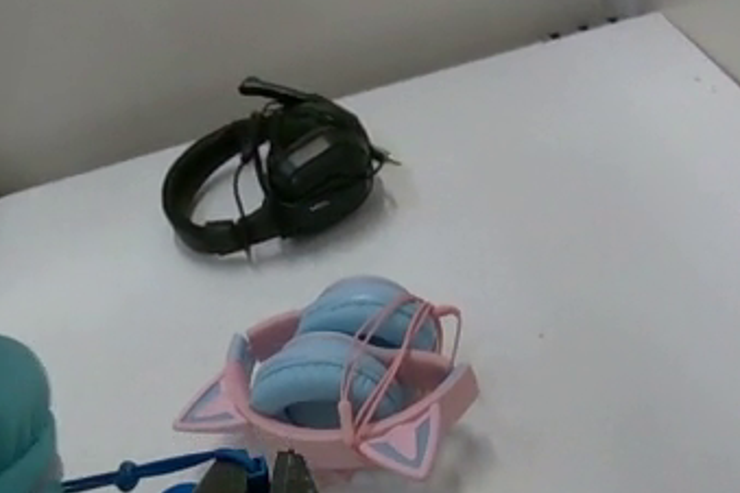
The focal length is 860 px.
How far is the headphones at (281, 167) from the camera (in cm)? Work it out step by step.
True size: about 16.0 cm
Edge pixels: (207, 254), (335, 105)
Apparent size = sqrt((335 - 207)^2 + (254 - 105)^2) = 196 px
Depth = focal length * true size / apparent size = 860 * 16.0 / 196 = 70.2 cm
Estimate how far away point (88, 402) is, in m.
0.631
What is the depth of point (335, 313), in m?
0.520
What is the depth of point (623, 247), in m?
0.604
